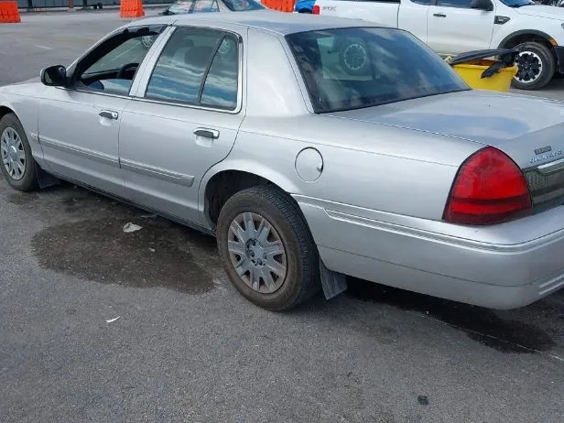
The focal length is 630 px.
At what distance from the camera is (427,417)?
272 cm

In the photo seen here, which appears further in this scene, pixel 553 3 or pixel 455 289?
pixel 553 3

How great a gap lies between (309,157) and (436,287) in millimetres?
871

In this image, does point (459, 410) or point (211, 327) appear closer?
point (459, 410)

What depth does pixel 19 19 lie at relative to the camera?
107 feet

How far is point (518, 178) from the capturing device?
2.78 metres

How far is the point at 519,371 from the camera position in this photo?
3044 millimetres

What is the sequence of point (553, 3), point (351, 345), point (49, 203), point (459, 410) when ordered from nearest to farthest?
point (459, 410) → point (351, 345) → point (49, 203) → point (553, 3)

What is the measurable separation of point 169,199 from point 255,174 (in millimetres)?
863

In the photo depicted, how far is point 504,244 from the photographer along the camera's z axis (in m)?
2.73

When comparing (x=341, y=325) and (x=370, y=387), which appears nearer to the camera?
(x=370, y=387)

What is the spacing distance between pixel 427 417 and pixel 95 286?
2.18 meters

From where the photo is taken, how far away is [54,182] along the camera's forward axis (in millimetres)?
5673

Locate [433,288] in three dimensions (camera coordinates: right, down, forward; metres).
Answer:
(0.70, 0.36, 2.96)

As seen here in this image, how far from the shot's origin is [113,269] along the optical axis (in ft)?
13.7

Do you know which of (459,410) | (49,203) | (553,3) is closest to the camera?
(459,410)

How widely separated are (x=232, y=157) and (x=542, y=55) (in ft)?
28.8

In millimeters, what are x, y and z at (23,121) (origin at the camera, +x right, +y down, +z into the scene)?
(-2166, -755, 5268)

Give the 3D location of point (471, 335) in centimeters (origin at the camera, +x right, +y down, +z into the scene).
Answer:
(100, 65, 337)

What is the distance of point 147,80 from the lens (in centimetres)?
419

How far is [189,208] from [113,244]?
91cm

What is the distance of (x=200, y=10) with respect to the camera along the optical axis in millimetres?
19111

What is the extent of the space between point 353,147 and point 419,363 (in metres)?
1.09
